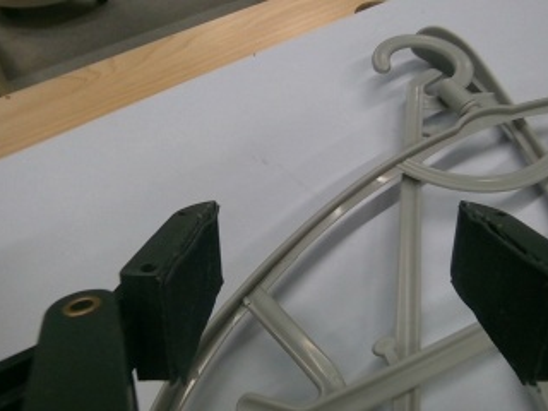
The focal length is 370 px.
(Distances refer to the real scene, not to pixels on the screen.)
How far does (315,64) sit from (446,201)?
142mm

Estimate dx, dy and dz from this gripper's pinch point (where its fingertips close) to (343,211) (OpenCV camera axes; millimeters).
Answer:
(16, -5, 65)

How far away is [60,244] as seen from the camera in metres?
0.20

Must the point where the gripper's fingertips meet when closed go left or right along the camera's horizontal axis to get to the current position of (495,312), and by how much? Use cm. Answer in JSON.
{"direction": "right", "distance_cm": 3.3}

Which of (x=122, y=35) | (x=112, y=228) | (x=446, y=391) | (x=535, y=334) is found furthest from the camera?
(x=122, y=35)

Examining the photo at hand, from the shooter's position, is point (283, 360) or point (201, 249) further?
point (283, 360)

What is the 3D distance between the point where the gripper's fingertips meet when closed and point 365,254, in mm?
83

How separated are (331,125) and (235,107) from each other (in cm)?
6.6

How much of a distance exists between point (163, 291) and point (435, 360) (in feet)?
0.38

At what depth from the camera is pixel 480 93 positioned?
22.9cm

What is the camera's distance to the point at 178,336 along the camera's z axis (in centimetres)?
7.5

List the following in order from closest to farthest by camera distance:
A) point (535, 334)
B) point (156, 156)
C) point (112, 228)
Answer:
1. point (535, 334)
2. point (112, 228)
3. point (156, 156)

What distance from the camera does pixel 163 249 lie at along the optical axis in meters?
0.08

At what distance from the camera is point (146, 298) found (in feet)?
0.23

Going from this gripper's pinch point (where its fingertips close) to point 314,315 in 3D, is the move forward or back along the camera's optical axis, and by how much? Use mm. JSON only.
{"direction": "forward", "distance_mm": 60}

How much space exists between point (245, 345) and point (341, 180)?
10.4 centimetres

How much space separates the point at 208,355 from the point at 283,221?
0.266 ft

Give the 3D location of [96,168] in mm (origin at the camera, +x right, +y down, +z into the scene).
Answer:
(-106, -22, 231)

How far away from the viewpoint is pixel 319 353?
143 mm

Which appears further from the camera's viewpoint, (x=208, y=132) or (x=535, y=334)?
(x=208, y=132)

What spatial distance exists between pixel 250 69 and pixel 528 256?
240mm

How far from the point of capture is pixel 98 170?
0.23m

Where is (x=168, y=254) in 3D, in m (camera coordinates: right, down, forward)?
(-0.021, 0.010, 0.076)

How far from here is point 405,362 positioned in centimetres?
13.7

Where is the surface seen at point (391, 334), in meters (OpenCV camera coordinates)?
(0.053, 0.059, 0.165)

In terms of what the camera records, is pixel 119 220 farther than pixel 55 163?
No

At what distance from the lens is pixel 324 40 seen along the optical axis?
292 millimetres
